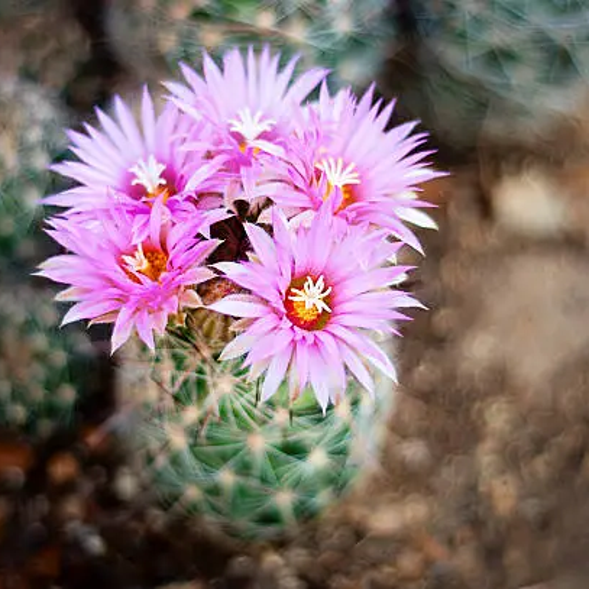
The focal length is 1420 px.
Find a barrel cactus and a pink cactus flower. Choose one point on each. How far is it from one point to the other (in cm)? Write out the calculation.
Barrel cactus: pixel (246, 282), depth ≈ 24.6 cm
Pink cactus flower: pixel (314, 306), depth ≈ 25.5 cm
Gap in the image plane ≈ 1.2 cm
Depth gap = 25.5 − 24.6 = 0.9 cm
Distance = √(gap in the image plane² + depth gap²) = √(1.2² + 0.9²) = 1.5 cm
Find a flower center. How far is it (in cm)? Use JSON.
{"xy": [339, 180], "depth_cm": 25.9}
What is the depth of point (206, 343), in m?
0.27
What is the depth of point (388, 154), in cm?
26.9
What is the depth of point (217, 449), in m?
0.30
